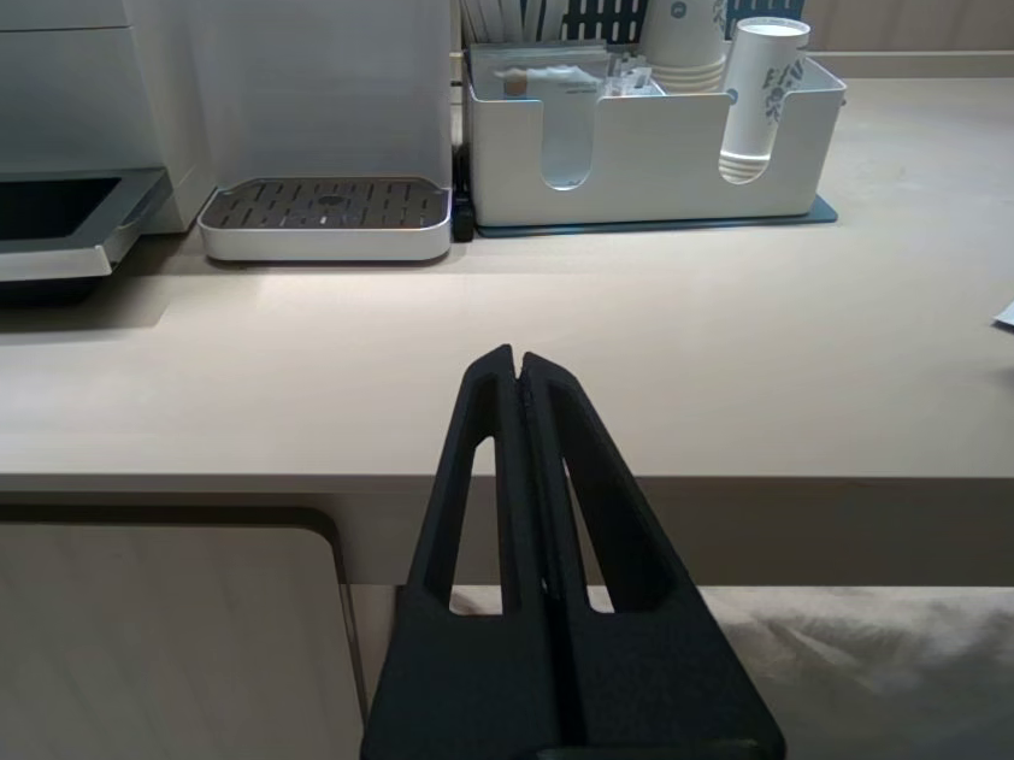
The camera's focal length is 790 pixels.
Question: Is the cup less than 10 centimetres wide from edge to edge? (yes/no)
Answer: yes

Question: Horizontal centring check: should the cup move left or right, with the camera held still?
Answer: left

